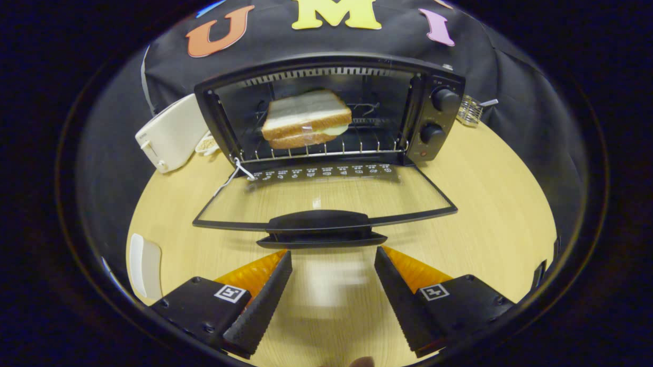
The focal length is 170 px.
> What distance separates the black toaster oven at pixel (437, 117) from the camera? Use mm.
Somewhere near 179 mm.
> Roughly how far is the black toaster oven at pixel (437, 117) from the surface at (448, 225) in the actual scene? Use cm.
approx 17.5 cm
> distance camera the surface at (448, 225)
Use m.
0.190 m.
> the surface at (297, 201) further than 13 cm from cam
Yes
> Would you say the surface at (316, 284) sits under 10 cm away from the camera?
No
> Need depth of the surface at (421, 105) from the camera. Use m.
The depth is 0.168 m.
